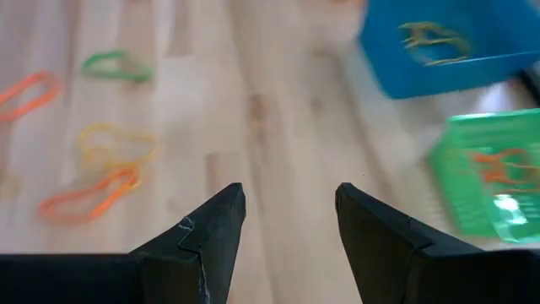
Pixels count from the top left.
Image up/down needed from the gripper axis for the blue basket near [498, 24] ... Up.
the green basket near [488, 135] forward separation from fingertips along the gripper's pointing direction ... 17.0cm.
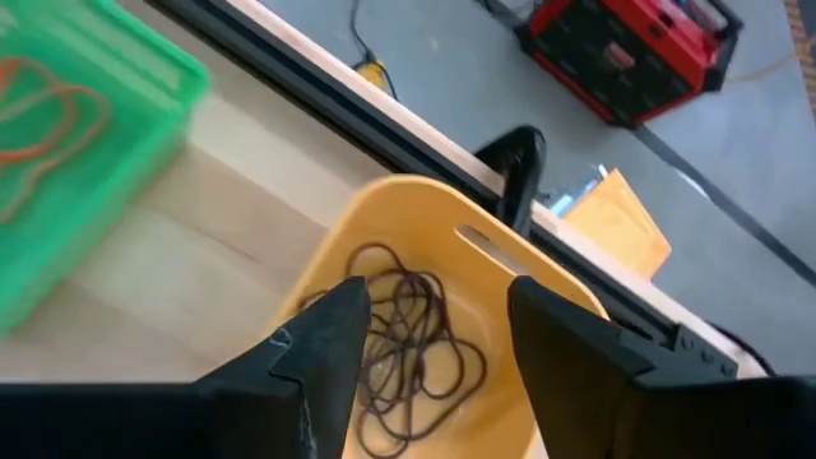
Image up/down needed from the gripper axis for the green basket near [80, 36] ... Up.
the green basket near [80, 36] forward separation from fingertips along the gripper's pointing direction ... 11.5cm.
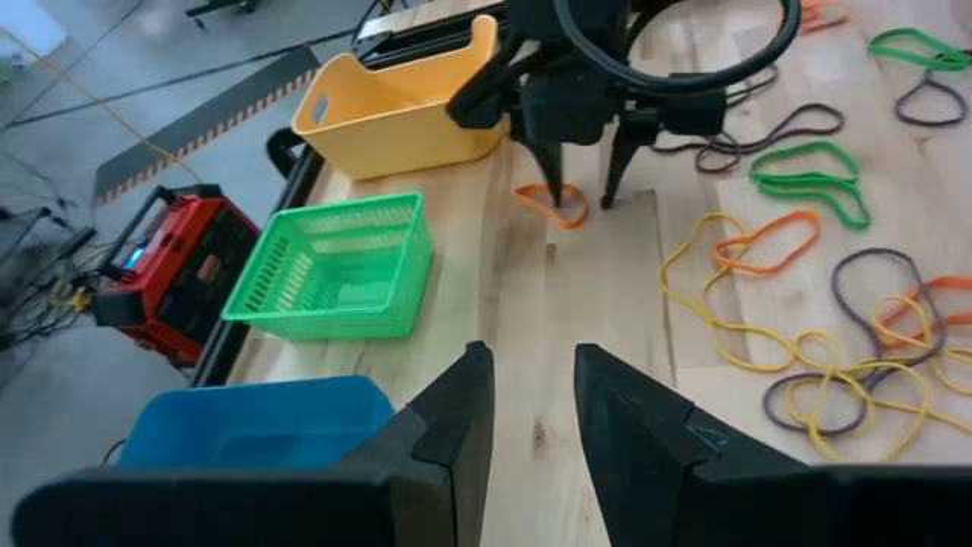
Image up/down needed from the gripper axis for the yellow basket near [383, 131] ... Up.
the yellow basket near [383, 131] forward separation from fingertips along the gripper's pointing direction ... 36.9cm.
